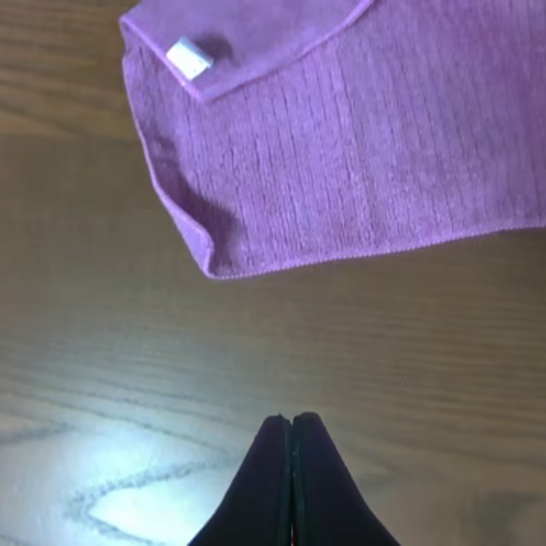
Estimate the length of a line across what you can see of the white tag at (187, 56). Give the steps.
Actual size ≈ 2.2 cm
Opposite edges: (174, 43), (202, 71)
Size in the image = √((202 − 174)² + (71 − 43)²) = 40 px
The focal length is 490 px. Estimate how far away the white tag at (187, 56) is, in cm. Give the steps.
Distance from the camera = focal length × actual size / size in the image = 490 × 2.2 / 40 = 26.9 cm
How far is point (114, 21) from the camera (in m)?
0.315
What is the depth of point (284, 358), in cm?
28.7
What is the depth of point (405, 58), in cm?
29.0
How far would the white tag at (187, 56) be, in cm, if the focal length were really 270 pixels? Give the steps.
Distance from the camera = focal length × actual size / size in the image = 270 × 2.2 / 40 = 14.8 cm
